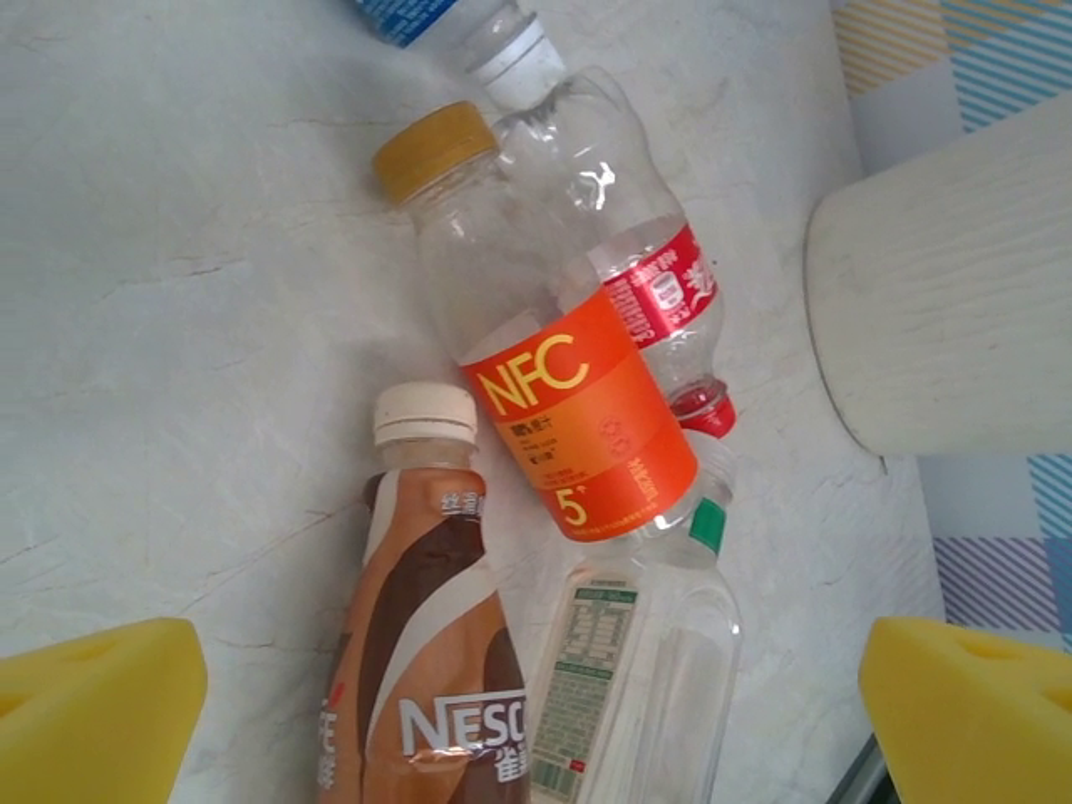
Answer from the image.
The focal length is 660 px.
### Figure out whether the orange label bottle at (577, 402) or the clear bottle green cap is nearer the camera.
Closer: the orange label bottle

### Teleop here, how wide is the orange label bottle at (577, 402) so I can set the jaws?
Approximately 2.1 inches.

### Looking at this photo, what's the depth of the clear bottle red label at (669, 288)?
Close to 9.7 inches.

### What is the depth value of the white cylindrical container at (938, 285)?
Close to 15.9 inches.

